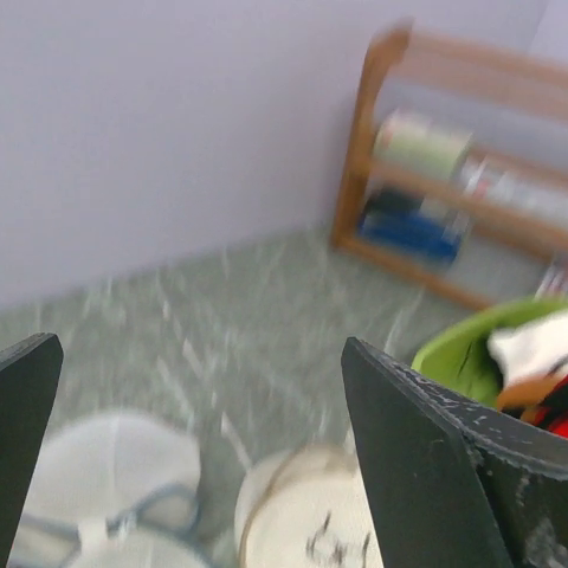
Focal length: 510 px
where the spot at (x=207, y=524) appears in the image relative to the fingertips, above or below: below
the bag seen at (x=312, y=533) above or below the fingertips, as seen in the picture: below
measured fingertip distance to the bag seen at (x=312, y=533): 0.369 meters
